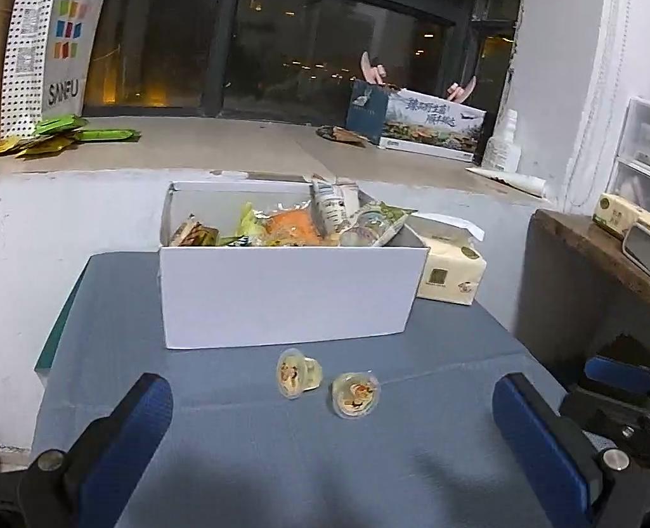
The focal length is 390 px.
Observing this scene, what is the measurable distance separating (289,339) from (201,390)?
118mm

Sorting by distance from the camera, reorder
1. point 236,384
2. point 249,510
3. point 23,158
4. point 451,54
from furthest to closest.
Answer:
point 451,54
point 23,158
point 236,384
point 249,510

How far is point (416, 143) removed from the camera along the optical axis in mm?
935

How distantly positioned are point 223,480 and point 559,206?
862 millimetres

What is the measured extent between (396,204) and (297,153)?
213 millimetres

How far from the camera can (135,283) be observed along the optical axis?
0.471 m

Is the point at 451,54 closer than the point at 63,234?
No

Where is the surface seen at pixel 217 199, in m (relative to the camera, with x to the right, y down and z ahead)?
(-0.150, -0.089, 0.523)

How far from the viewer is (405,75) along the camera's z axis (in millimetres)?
1092

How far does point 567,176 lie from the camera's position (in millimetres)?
748

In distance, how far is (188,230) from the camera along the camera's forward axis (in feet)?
1.535

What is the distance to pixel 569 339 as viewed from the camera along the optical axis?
1.097 m

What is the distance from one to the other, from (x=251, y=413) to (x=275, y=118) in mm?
913

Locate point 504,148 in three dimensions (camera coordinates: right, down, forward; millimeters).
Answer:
(449, -292, 876)

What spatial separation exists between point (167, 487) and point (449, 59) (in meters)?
1.280

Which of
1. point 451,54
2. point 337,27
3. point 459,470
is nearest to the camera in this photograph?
point 459,470

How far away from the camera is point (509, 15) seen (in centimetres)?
89.2

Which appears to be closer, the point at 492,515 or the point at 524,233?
the point at 492,515

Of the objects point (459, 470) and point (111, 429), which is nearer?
point (111, 429)

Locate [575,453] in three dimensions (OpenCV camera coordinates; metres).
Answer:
(0.056, 0.043, 0.067)

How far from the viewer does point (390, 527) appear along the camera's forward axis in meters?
0.243

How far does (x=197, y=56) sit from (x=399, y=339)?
2.940 ft

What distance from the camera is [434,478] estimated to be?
0.289 m
